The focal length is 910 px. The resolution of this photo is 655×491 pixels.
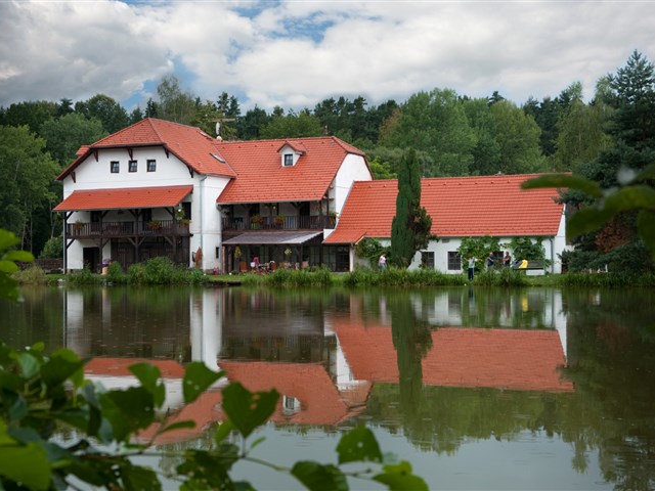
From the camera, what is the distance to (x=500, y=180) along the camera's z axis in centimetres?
4660

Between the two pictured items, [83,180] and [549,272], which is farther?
[83,180]

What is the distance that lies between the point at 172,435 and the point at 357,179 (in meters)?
43.9

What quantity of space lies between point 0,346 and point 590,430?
23.7 feet

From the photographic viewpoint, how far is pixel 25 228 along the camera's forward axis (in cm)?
6526

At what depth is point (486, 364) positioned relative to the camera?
41.7ft

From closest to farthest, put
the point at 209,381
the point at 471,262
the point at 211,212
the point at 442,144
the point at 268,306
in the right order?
the point at 209,381
the point at 268,306
the point at 471,262
the point at 211,212
the point at 442,144

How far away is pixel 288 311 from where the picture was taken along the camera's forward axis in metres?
23.7

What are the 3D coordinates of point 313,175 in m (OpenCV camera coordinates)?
(-0.74, -3.74, 48.37)

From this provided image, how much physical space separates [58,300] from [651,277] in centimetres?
2031

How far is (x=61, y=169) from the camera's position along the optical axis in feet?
223

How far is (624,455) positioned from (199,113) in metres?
71.0

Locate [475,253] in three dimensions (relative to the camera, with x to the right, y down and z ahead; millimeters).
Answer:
(6929, 360, 42550)

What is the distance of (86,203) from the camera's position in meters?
49.1

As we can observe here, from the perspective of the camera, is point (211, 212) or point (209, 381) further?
point (211, 212)

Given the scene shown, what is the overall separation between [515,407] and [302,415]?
2261mm

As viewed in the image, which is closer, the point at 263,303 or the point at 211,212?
the point at 263,303

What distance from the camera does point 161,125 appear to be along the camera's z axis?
50991mm

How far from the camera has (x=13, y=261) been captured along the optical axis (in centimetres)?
264

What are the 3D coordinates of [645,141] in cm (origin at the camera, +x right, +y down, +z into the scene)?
(1076, -352, 3083)

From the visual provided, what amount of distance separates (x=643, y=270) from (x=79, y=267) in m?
31.1

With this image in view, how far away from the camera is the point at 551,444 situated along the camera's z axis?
7.93m

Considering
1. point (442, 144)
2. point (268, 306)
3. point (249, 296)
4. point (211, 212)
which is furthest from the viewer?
point (442, 144)
